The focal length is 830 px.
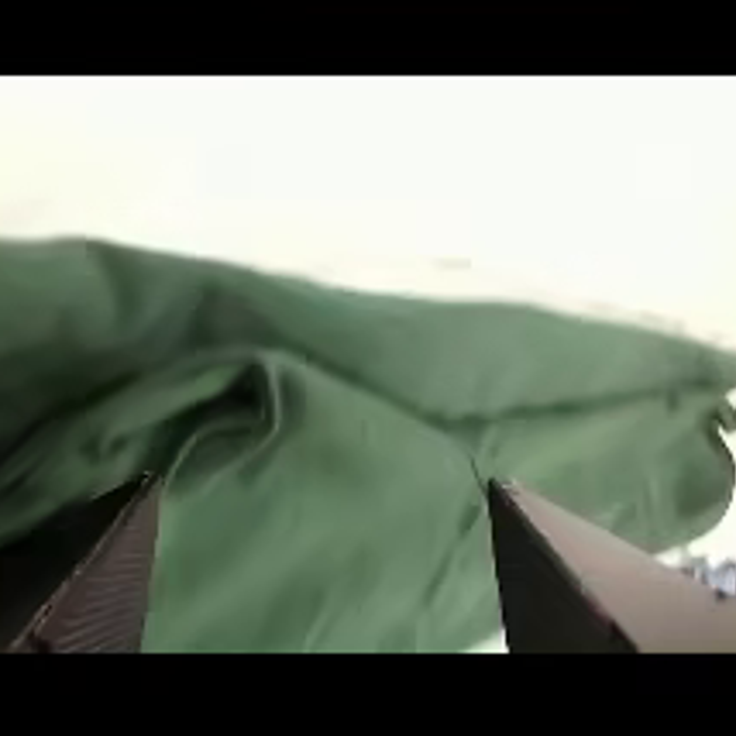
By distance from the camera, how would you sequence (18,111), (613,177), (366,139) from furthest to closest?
(613,177) → (366,139) → (18,111)

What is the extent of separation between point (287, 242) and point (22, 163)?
81 mm

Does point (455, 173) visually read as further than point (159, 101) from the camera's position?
Yes

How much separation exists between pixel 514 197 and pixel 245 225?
138mm

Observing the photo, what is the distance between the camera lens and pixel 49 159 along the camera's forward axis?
170mm

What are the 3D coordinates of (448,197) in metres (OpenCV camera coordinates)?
(0.028, -0.059, 0.286)

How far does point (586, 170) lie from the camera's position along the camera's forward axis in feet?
1.165

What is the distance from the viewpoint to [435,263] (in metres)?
0.292

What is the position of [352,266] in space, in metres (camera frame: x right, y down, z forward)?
(-0.005, -0.031, 0.257)

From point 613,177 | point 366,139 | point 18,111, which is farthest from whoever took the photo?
point 613,177

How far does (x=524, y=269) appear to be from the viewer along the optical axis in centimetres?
34.2

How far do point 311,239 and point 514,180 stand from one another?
0.362 ft

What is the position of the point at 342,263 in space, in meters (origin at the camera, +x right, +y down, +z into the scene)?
(-0.008, -0.032, 0.252)

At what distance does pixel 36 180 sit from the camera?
16.9cm

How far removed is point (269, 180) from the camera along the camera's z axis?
220 millimetres

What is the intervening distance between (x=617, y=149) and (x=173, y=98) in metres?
0.241

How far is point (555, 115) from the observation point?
1.064ft

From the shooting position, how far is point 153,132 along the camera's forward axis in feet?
0.615

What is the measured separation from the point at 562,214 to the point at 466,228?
0.071 m

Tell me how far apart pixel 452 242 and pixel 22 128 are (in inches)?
6.51

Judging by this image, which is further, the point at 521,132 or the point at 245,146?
the point at 521,132

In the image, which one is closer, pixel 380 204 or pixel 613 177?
pixel 380 204

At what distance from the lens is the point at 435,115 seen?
0.267m
